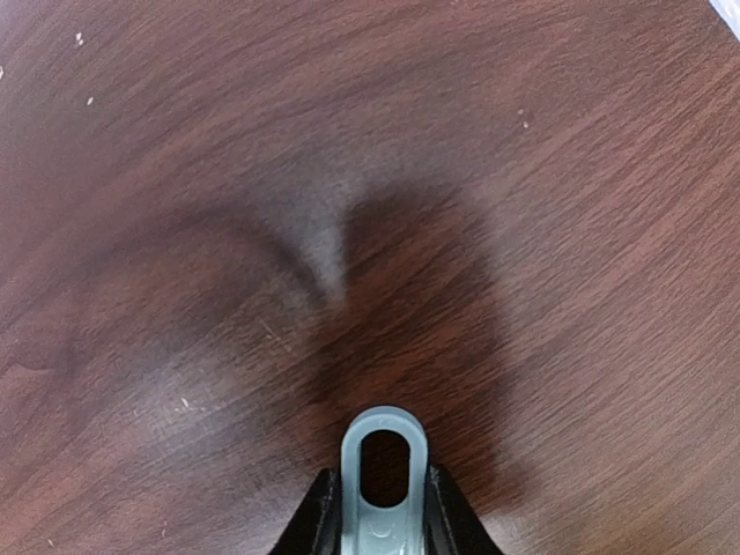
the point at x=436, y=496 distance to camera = 7.6 cm
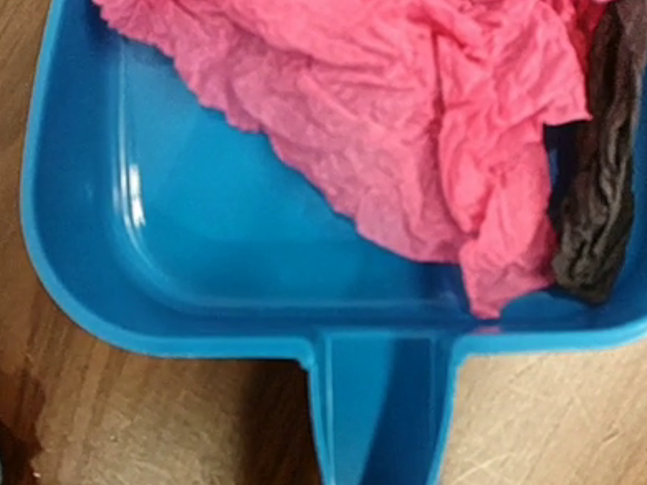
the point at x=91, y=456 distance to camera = 10.6 cm
